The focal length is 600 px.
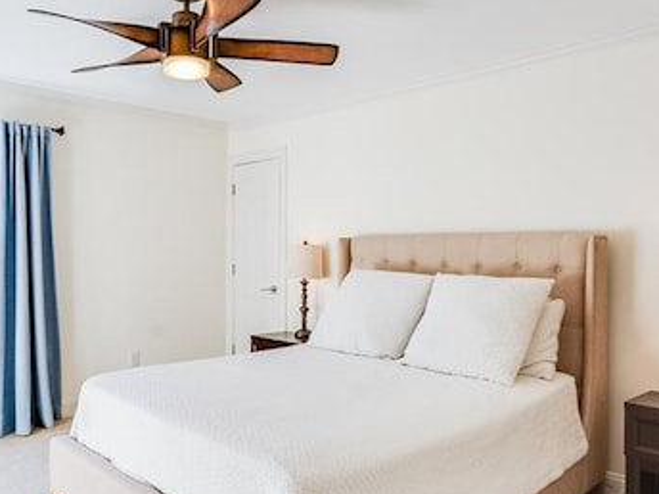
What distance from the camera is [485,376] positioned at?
2920mm

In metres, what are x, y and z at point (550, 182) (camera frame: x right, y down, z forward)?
(1.20, -0.36, 3.59)

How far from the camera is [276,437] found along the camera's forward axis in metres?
1.98

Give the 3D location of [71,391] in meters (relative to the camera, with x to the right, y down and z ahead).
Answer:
(-1.94, 1.09, 4.28)

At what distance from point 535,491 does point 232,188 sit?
3623 millimetres

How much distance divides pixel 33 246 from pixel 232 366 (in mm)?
1824

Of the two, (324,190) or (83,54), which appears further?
(324,190)

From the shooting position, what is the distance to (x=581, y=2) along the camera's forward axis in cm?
289

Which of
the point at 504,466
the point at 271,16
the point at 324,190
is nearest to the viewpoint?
the point at 504,466

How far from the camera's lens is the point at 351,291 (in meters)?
3.74

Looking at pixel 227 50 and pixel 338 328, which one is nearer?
pixel 227 50

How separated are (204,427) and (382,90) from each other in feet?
9.36

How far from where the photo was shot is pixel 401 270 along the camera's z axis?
4.05 m

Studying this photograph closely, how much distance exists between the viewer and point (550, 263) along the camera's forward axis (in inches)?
135

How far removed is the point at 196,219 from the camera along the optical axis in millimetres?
5171

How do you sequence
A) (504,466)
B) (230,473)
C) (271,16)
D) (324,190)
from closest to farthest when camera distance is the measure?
(230,473), (504,466), (271,16), (324,190)

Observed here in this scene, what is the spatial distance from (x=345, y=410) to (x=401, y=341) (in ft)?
3.66

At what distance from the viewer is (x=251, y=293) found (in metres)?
5.24

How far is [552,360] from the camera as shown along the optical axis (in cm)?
313

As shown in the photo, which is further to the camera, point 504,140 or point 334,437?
point 504,140

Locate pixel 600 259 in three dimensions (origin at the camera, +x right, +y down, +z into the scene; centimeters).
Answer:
(133, 6, 327)

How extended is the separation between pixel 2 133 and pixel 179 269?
1.83m

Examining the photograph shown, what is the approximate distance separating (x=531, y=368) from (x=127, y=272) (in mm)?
3041
